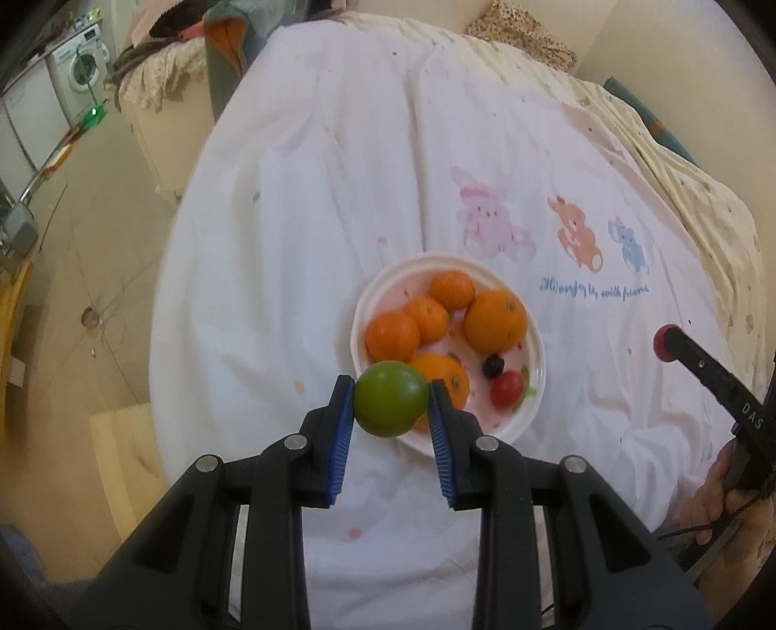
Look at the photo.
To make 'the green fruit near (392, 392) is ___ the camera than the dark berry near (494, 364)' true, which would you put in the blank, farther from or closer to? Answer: closer to
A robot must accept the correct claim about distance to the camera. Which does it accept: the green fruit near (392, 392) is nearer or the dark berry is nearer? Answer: the green fruit is nearer
